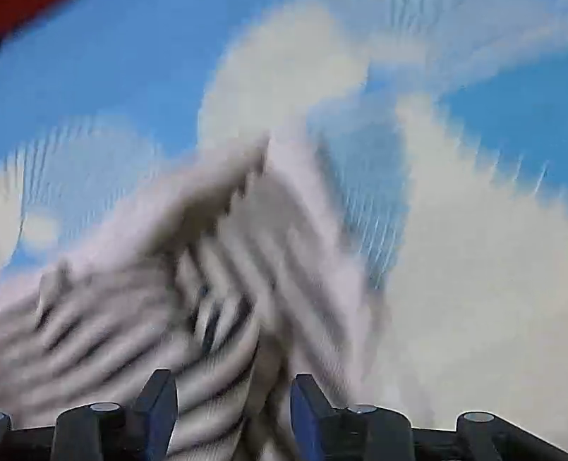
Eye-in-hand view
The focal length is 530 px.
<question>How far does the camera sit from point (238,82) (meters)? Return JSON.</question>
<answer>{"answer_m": 0.386}</answer>
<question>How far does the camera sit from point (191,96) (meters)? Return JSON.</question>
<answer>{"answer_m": 0.399}</answer>
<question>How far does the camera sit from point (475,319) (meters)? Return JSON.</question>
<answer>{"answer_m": 0.233}</answer>
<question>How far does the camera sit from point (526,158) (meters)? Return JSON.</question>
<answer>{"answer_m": 0.267}</answer>
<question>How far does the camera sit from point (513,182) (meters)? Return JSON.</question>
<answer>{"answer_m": 0.263}</answer>
